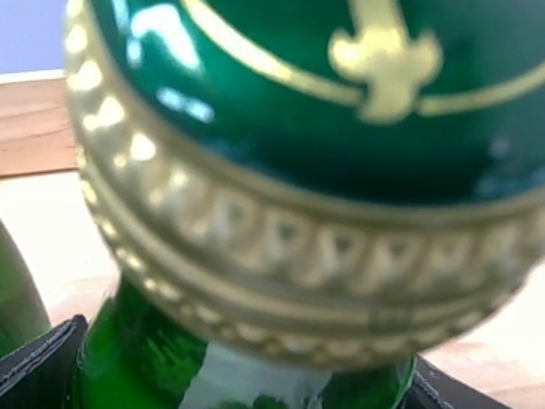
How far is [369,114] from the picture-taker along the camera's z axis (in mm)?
56

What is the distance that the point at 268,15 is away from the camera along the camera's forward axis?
0.056 metres

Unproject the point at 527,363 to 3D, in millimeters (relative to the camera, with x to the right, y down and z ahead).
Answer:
(101, 63, 229)

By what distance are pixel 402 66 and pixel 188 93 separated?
0.066 feet

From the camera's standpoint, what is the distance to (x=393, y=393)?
9.7 centimetres

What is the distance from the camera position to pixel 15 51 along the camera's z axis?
18.89 inches

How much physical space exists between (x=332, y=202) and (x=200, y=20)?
0.069 ft

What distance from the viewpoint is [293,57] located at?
56 millimetres

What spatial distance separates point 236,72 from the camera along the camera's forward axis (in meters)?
0.055

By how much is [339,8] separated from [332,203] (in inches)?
0.72

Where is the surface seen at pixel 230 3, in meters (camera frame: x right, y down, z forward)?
(-0.004, -0.018, 0.056)

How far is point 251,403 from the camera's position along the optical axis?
8.7 cm

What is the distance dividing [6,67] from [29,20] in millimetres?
47

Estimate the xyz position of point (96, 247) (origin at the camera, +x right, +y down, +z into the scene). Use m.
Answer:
(-0.088, 0.021, 0.289)

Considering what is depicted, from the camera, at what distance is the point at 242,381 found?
85 millimetres

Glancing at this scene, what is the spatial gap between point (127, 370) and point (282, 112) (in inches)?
2.28

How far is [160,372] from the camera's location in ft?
0.291
